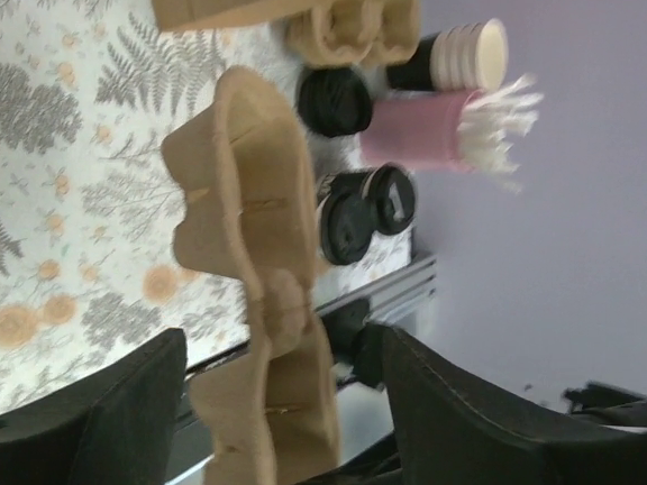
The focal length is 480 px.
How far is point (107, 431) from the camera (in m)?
0.084
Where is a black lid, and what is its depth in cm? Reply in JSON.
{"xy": [345, 225], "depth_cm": 53.7}
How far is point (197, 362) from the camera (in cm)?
57.3
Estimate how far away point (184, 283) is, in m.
0.543
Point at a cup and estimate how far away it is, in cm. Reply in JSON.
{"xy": [411, 137], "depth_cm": 66.0}
